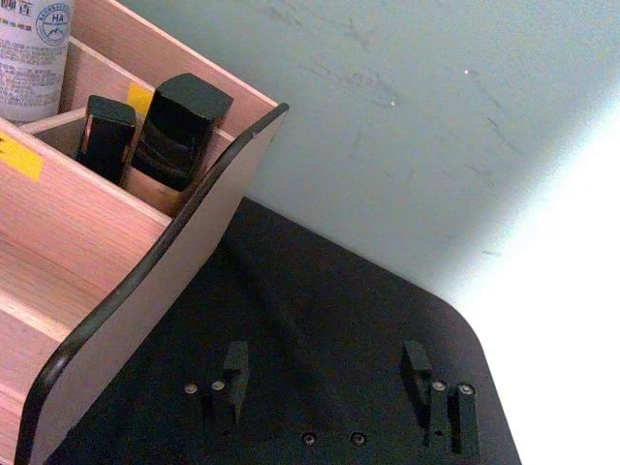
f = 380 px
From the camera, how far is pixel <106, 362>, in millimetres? About 165 mm.
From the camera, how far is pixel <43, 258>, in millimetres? About 189 mm.
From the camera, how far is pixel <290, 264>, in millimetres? About 352 mm.
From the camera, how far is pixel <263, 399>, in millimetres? About 246 mm.
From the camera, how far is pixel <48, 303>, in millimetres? About 175 mm.
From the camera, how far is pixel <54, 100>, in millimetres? About 190 mm.
